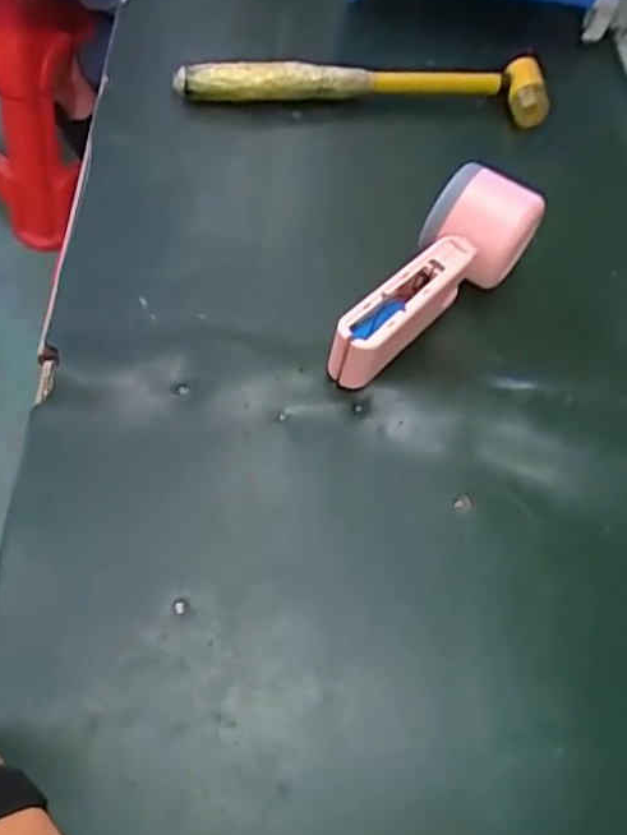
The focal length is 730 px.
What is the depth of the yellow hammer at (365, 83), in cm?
53.5
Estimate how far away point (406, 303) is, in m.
0.396
